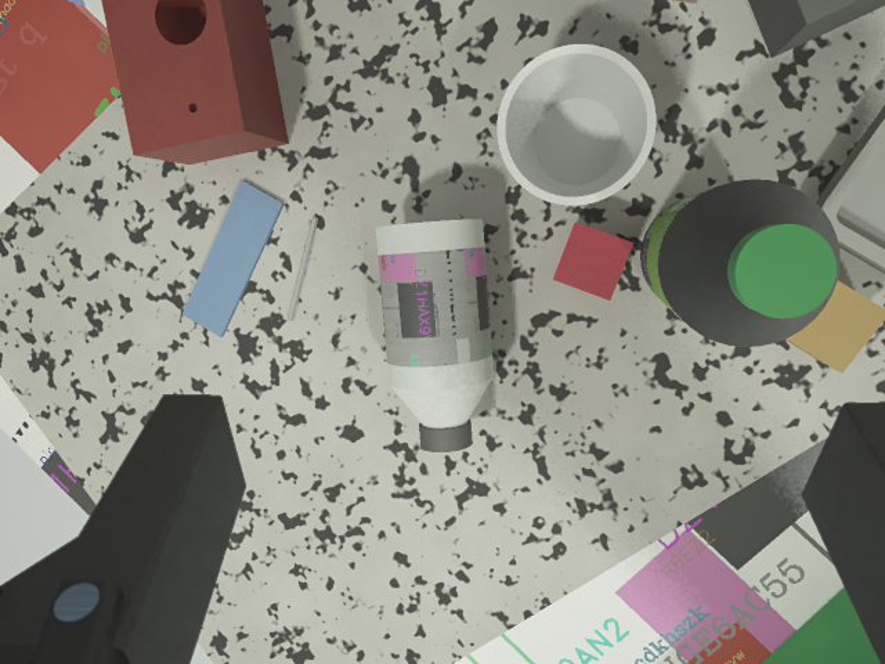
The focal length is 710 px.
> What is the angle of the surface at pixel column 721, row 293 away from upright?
Roughly 30°
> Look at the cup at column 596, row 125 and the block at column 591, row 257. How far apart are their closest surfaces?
Roughly 11 millimeters
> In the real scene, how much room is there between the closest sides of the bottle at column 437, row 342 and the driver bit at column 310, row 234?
Roughly 51 millimeters
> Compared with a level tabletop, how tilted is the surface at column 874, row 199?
Roughly 0°
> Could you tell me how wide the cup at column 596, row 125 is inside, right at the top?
Roughly 66 millimeters
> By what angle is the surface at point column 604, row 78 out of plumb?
Roughly 9°
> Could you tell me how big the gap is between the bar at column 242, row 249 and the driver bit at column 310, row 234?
Roughly 20 millimeters
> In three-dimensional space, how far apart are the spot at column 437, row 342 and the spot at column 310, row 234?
Roughly 120 millimeters
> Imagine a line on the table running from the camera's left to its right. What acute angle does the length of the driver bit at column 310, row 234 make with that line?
Roughly 74°
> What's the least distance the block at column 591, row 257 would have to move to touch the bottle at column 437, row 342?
Roughly 36 millimeters
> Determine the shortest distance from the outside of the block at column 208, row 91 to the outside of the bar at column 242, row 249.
Roughly 16 millimeters
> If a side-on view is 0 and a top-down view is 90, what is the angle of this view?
Roughly 76°
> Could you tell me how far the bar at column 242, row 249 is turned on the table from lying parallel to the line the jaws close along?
Roughly 62°
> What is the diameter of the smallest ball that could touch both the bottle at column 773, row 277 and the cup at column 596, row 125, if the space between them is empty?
Roughly 23 millimeters
